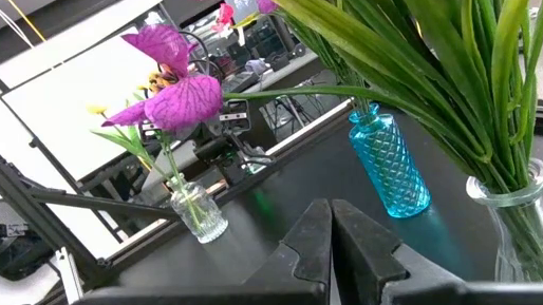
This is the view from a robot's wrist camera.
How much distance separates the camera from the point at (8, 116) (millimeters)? 3046 mm
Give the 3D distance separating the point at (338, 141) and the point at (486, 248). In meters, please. 0.46 m
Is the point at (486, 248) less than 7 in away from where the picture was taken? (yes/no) no
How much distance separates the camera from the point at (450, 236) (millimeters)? 330 mm
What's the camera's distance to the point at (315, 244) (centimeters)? 7 cm
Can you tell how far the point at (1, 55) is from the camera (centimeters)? 316 cm
